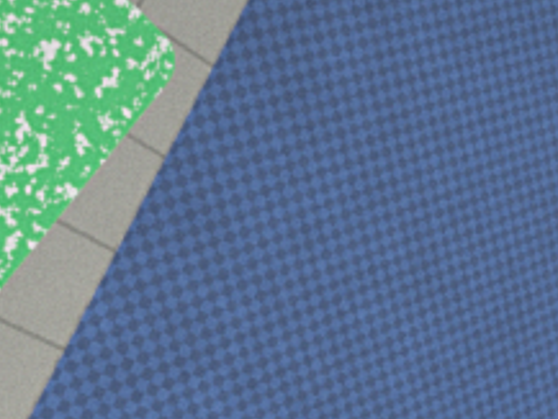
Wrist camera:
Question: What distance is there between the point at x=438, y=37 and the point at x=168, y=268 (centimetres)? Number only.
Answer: 52

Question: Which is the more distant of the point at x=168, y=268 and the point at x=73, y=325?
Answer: point at x=168, y=268

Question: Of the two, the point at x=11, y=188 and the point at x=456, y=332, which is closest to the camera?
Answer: point at x=11, y=188

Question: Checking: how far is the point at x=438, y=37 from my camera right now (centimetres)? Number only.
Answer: 144

